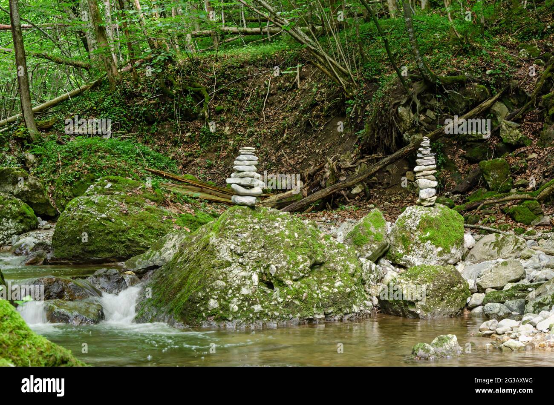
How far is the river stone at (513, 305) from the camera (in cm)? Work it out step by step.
Edges: (503, 304), (525, 304)
True span ≈ 31.9 cm
Span in pixels = 525 - 503 = 22 px
Focal length ≈ 460 px
Depth = focal length × true span / span in pixels = 460 × 31.9 / 22 = 667.0 cm
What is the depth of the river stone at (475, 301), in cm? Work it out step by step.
Edges: (467, 308), (484, 293)
True span ≈ 34.6 cm
Span in pixels = √((484 - 467)² + (308 - 293)²) = 23 px
Depth = focal length × true span / span in pixels = 460 × 34.6 / 23 = 692.0 cm
